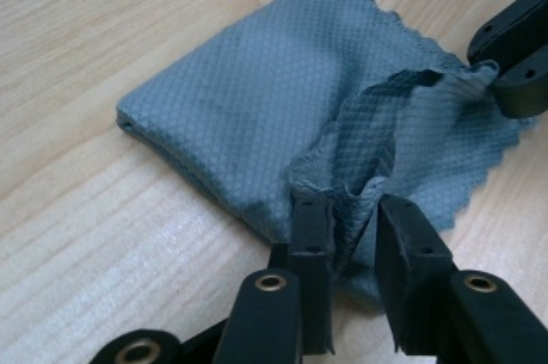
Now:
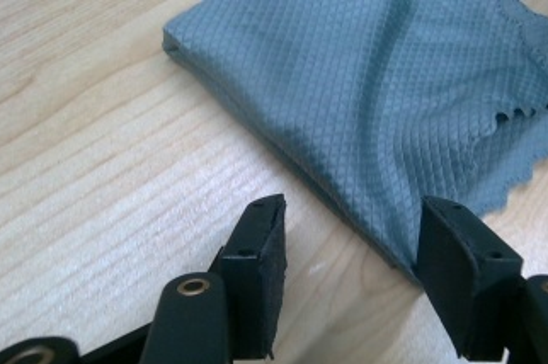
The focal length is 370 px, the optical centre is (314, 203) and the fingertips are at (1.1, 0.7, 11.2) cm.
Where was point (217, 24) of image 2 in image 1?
[174, 100]
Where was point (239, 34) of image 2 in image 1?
[196, 110]
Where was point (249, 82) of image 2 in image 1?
[210, 160]
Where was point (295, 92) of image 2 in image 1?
[256, 165]
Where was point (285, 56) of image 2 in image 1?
[243, 129]
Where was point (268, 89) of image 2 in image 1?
[229, 166]
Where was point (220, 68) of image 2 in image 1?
[179, 146]
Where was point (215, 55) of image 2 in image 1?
[173, 133]
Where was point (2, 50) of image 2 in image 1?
out of view
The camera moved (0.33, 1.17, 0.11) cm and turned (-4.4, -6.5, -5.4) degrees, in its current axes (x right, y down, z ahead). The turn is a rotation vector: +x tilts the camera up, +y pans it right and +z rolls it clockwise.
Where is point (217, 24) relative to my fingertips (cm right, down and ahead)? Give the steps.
Same point in image 1: (174, 100)
Lens distortion: small
Without the rotation = (174, 100) rotated by (4.4, 6.5, 5.4) degrees = (229, 62)
Disparity in y = 62 - 24 = 38 px
Pixels from centre = 62 - 203 = -141 px
Depth = (focal length * move down - pixels from centre * move ahead) / disparity = (370 * 1.17 - (-141) * 0.11) / 38 = (432.9 - (-15.51)) / 38 = 448.41 / 38 = 11.8 cm
Right of the camera = (x - centre x) * depth / focal length = (217 - 314) * 11.8 / 370 = -3.1 cm
Down from the camera = (y - centre y) * depth / focal length = (24 - 203) * 11.8 / 370 = -5.7 cm
Offset = (right, down, depth) - fingertips = (-3.1, -5.7, 11.8) - (1.1, 0.7, 11.2) = (-4.2, -6.4, 0.6) cm
Would closing now pinch that exact spot? no
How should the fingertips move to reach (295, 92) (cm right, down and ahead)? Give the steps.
Same point in image 1: (256, 165)
Lens distortion: small
Without the rotation = (256, 165) rotated by (4.4, 6.5, 5.4) degrees = (303, 133)
Disparity in y = 133 - 92 = 41 px
Pixels from centre = 133 - 203 = -70 px
Depth = (focal length * move down - pixels from centre * move ahead) / disparity = (370 * 1.17 - (-70) * 0.11) / 41 = (432.9 - (-7.7)) / 41 = 440.6 / 41 = 10.7 cm
Right of the camera = (x - centre x) * depth / focal length = (295 - 314) * 10.7 / 370 = -0.5 cm
Down from the camera = (y - centre y) * depth / focal length = (92 - 203) * 10.7 / 370 = -3.2 cm
Offset = (right, down, depth) - fingertips = (-0.5, -3.2, 10.7) - (1.1, 0.7, 11.2) = (-1.6, -3.9, -0.5) cm
Would closing now pinch that exact spot? no
